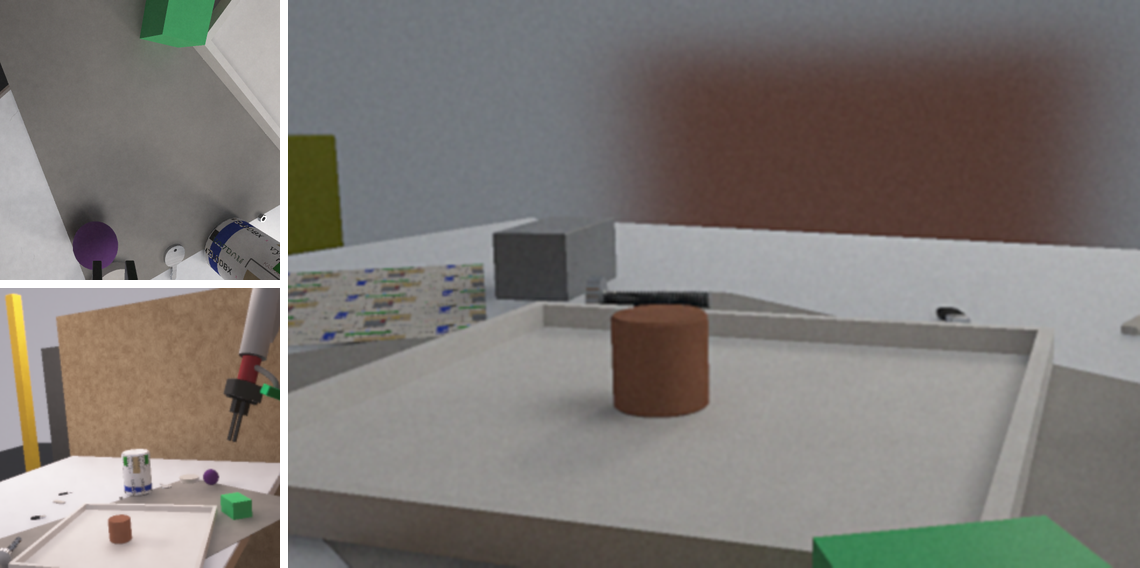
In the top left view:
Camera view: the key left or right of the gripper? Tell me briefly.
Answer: Right, as far as I can tell.
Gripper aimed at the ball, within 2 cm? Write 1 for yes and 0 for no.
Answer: 0
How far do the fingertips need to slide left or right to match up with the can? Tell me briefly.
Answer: Something like 15.4 cm right.
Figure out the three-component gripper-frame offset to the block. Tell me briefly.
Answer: 5.6 cm right, 13.5 cm up and 11.0 cm forward.
